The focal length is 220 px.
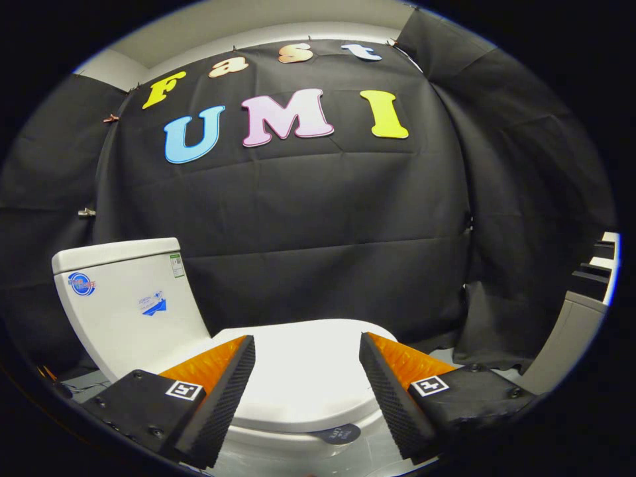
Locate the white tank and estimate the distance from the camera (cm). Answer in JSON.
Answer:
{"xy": [126, 301], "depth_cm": 27.5}

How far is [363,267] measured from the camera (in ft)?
2.522

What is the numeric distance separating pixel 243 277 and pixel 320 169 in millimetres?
537

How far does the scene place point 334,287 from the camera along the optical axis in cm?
76.8

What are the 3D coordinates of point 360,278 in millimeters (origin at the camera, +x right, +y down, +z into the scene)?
(157, 166, 770)

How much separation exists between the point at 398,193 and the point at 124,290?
34.75 inches

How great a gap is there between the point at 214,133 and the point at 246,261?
628 millimetres

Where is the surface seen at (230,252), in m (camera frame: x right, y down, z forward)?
(-0.319, 0.055, 0.751)

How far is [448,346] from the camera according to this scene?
77.5 centimetres

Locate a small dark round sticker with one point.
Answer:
(336, 434)

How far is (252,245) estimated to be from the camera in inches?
29.68

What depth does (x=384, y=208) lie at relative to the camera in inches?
30.04

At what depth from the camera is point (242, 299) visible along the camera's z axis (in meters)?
0.757

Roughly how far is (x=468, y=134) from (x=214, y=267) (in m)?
1.248

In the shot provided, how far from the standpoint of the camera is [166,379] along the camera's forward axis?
0.058 metres

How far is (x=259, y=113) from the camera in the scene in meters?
0.736

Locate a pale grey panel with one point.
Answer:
(566,338)
